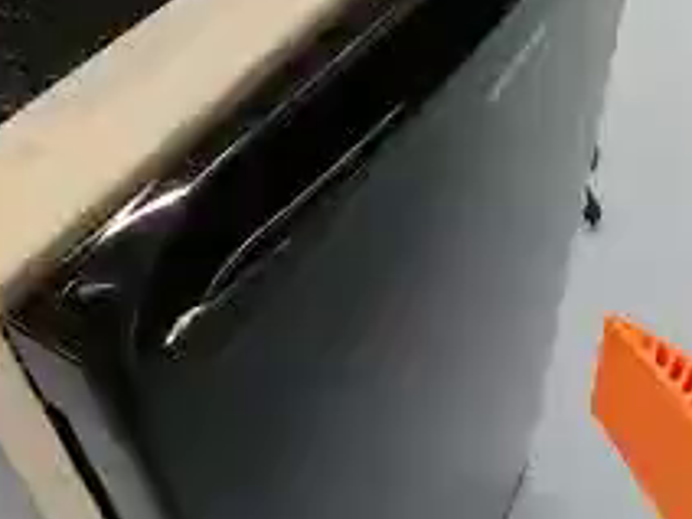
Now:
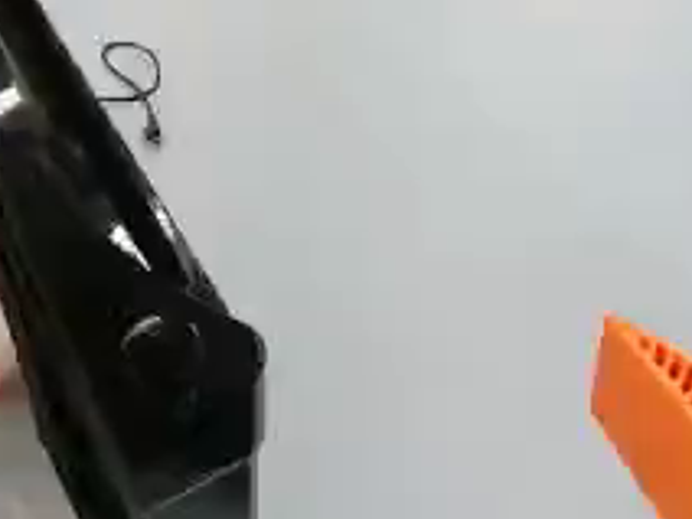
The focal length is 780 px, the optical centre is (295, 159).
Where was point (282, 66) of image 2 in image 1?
out of view
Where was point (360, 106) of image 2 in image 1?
out of view
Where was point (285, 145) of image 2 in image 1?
out of view
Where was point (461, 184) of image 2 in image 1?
out of view
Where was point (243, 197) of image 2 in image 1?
out of view
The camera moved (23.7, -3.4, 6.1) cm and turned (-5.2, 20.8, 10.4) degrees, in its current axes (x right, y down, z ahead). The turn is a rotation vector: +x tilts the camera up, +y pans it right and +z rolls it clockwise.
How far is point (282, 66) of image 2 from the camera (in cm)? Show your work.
Match in image 1: out of view, so can't triangulate
Depth by eye: about 142.8 cm
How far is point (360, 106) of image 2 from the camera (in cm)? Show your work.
Match in image 1: out of view, so can't triangulate
Depth by eye: about 136.9 cm
